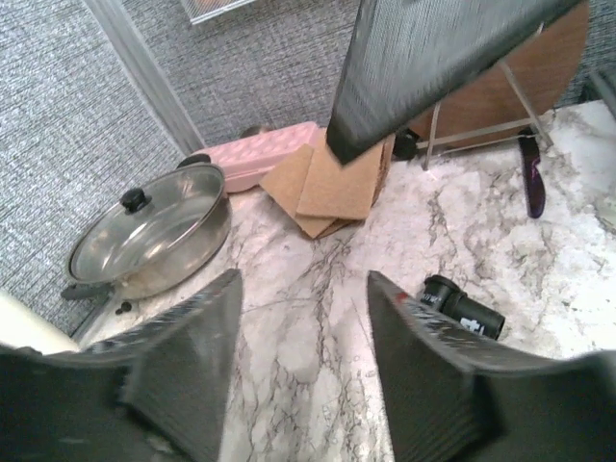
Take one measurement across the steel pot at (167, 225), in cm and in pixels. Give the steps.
Real span ≈ 15.2 cm
Edge pixels: (122, 197), (171, 286)
Span in the image = √((171 - 122)² + (286 - 197)²) = 102 px
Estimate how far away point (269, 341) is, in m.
0.41
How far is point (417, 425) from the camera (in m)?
0.08
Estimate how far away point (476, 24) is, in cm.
9.7
